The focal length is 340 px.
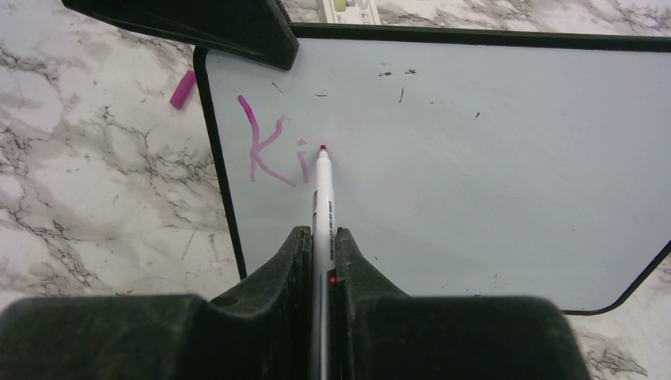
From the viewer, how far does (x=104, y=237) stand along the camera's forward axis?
0.31 metres

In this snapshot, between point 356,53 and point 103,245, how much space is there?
11.20 inches

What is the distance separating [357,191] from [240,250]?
0.316ft

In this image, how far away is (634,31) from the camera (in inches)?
15.78

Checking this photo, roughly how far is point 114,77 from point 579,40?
397 millimetres

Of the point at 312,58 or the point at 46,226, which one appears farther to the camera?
the point at 46,226

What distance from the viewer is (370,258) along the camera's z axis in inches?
9.69

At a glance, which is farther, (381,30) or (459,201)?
(459,201)

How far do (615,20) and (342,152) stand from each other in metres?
0.43

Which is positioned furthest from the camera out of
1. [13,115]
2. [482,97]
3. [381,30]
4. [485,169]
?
[13,115]

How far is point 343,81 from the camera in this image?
0.17 meters

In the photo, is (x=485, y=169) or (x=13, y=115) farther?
(x=13, y=115)

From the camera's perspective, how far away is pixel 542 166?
197mm

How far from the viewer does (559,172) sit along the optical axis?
0.20 m

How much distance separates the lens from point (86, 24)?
367 millimetres

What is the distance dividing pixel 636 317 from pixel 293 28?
0.38 metres

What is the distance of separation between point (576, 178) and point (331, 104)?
0.496 ft

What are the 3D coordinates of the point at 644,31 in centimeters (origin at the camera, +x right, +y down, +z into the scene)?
(36.3, -19.1, 40.1)

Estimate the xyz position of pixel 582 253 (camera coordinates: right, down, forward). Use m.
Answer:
(0.172, 0.043, 0.238)

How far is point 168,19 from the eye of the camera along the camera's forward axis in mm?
138

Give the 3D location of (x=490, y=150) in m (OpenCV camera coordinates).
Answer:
(0.086, -0.023, 0.191)

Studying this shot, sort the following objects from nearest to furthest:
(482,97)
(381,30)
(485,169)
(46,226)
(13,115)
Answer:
(381,30), (482,97), (485,169), (46,226), (13,115)

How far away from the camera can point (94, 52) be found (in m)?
0.36
